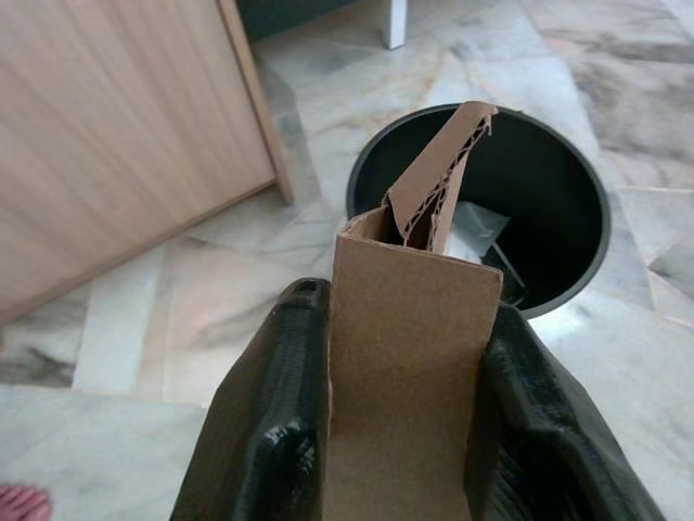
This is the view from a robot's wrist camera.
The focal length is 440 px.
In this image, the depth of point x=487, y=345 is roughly 71 mm.
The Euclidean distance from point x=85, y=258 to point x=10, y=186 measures 188 mm.
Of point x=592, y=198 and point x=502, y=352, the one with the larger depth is point x=592, y=198.
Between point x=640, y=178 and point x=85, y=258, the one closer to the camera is point x=85, y=258.
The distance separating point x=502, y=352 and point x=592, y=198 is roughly 509 mm.
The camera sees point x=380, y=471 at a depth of 85 mm.
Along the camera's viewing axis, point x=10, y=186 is 515 mm out.
